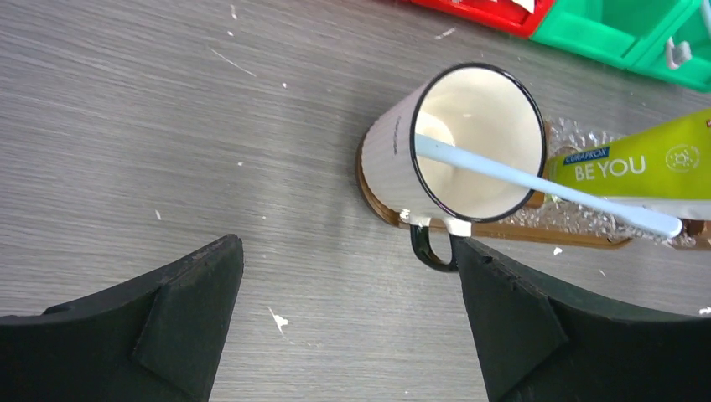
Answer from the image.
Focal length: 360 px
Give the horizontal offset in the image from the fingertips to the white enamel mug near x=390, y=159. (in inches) That's 0.9 inches to the right.
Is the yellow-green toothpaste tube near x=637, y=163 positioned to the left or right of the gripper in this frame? It's right for the yellow-green toothpaste tube near x=637, y=163.
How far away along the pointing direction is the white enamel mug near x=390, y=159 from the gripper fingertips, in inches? The white enamel mug near x=390, y=159 is 3.0 inches ahead.
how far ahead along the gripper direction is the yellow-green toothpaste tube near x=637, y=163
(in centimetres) The yellow-green toothpaste tube near x=637, y=163 is 6.4 centimetres ahead.
